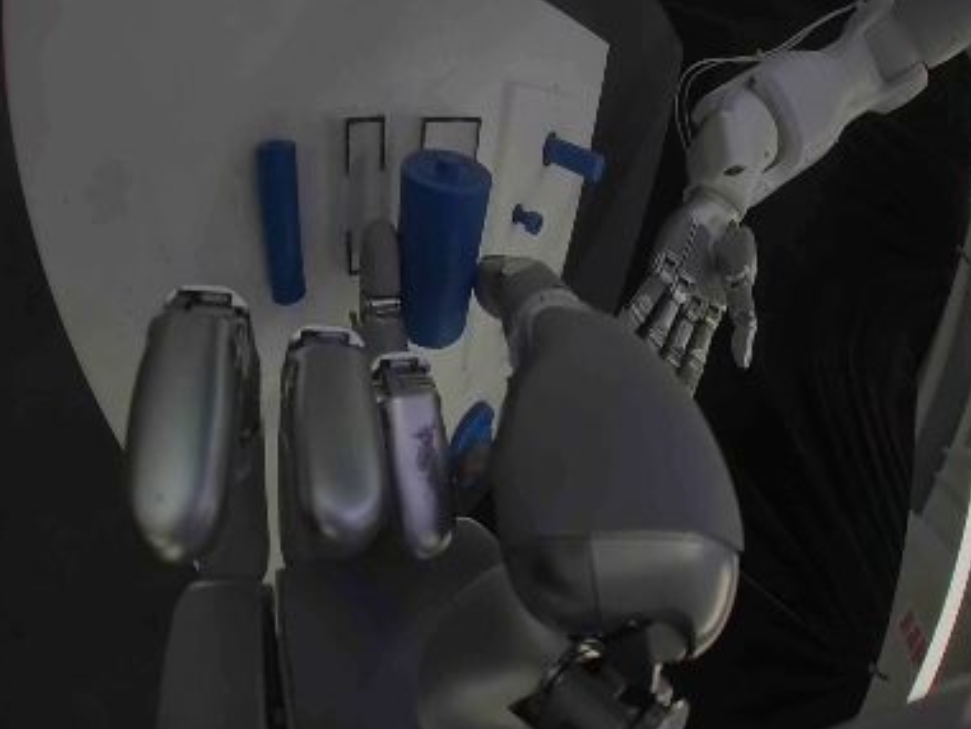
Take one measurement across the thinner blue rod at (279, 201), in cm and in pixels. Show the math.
Actual span ≈ 5.2 cm
Endpoints: (275, 140), (286, 303)
Apparent span = √((286 - 275)² + (303 - 140)²) = 163 px
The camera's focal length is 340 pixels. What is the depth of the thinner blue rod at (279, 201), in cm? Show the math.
Distance from the camera = focal length × actual span / apparent span = 340 × 5.2 / 163 = 10.8 cm
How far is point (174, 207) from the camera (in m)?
0.091
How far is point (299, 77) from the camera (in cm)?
10.7
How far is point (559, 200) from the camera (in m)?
0.292
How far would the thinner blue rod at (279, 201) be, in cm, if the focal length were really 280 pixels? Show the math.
Distance from the camera = focal length × actual span / apparent span = 280 × 5.2 / 163 = 8.9 cm
